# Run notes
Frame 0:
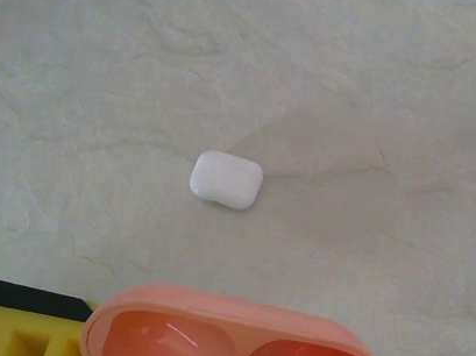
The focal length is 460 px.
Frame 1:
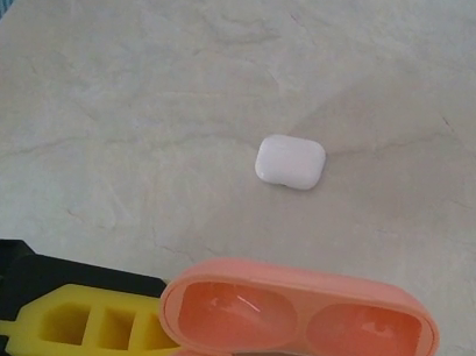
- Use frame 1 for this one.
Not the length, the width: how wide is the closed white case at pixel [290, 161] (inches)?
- 2.4in
